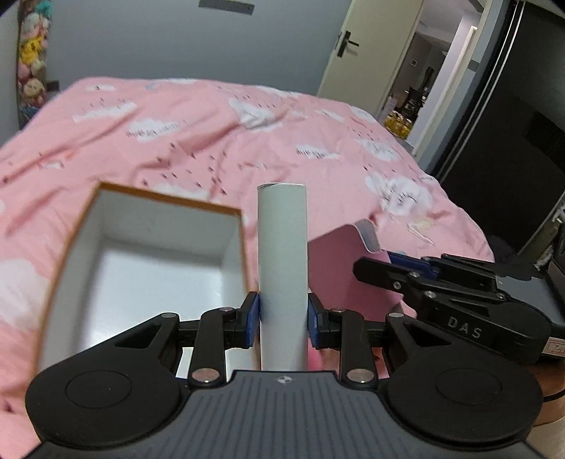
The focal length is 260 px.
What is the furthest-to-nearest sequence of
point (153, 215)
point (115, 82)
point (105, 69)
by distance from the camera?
point (105, 69)
point (115, 82)
point (153, 215)

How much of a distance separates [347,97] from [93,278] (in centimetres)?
250.3

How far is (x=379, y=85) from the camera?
7.273 ft

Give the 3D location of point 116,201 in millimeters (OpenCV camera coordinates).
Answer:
(-239, -49, 318)

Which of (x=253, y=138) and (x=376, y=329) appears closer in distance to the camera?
(x=376, y=329)

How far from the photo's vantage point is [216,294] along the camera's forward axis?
39.3cm

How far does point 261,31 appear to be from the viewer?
5.307ft

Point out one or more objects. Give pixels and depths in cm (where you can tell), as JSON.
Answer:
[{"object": "dark wardrobe", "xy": [512, 117]}, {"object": "pink notebook", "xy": [350, 268], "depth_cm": 20.3}, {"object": "doorway", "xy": [417, 88]}, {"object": "open cardboard container", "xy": [141, 254], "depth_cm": 37.7}, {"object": "flat white box", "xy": [281, 261], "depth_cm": 13.5}]

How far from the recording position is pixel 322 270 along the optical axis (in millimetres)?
220

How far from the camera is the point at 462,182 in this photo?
1.742 meters

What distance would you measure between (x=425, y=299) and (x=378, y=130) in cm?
138.7

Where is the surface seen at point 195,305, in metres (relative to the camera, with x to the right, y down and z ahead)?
(-0.130, 0.102, 0.363)

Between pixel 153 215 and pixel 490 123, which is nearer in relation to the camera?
pixel 153 215

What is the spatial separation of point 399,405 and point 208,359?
53mm

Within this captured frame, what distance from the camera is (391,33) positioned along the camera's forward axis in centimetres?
177.6

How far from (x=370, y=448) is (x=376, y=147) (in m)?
1.152

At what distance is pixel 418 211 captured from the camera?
2.007 ft

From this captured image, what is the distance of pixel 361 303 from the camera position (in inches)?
7.84
